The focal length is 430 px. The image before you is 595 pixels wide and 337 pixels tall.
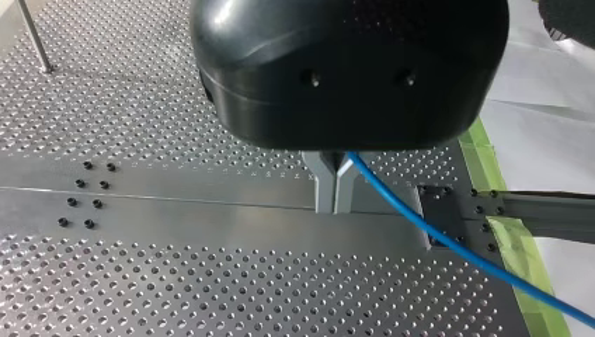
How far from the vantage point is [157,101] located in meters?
0.660

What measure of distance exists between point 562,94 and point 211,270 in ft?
2.324

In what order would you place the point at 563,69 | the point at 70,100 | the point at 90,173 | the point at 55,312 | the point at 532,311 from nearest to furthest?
the point at 55,312 < the point at 532,311 < the point at 90,173 < the point at 70,100 < the point at 563,69

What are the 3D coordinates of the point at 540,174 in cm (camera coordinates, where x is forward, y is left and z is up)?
(64.4, -35.9, 1.1)

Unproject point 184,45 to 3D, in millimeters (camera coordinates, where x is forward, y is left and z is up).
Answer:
(759, 209, 242)

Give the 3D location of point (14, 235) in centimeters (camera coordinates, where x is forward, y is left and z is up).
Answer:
(49.1, 33.1, -6.1)

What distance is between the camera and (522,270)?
0.532 metres

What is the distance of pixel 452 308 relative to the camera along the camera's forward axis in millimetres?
491

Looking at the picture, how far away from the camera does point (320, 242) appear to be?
1.734 ft

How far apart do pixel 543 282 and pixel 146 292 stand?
0.468 metres

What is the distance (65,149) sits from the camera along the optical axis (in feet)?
1.901

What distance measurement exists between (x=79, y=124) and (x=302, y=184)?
33.2 centimetres

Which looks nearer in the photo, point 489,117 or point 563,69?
point 489,117

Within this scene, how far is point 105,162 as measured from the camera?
573mm

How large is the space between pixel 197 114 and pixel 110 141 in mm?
129

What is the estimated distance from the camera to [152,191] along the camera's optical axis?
55.0cm

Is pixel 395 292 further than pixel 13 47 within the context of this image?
No

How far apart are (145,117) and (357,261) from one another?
0.375 m

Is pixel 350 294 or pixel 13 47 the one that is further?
pixel 13 47

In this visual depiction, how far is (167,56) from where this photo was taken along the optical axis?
2.402ft

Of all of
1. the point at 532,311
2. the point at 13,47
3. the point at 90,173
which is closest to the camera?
the point at 532,311

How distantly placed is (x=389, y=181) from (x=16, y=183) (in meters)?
0.487

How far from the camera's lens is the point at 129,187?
21.68 inches
